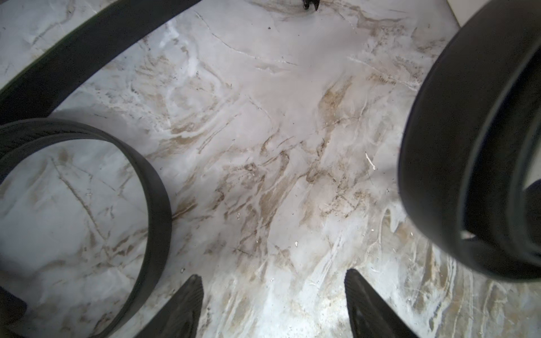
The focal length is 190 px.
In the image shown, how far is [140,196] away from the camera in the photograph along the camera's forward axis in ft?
0.569

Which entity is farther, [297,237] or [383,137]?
[383,137]

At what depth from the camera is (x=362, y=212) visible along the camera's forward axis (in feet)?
0.605

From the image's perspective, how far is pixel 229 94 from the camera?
0.198m

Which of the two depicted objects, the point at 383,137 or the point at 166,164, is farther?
the point at 383,137

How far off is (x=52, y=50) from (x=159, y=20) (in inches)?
3.86

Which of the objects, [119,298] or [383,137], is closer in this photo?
[119,298]

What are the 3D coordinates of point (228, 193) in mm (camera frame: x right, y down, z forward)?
(-36, 15, 179)

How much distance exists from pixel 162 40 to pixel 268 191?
0.192 metres

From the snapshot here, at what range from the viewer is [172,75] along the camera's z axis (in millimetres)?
198

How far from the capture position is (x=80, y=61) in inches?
7.04

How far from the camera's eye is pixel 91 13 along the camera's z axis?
0.681 ft

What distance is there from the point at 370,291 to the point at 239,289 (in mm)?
120

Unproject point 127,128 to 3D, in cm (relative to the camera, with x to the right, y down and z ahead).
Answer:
(-13.6, -4.4, 18.5)

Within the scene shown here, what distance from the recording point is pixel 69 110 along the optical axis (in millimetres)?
184

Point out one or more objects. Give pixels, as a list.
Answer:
- coil (438, 146)

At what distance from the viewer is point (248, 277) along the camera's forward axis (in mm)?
165

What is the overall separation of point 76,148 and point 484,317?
408mm
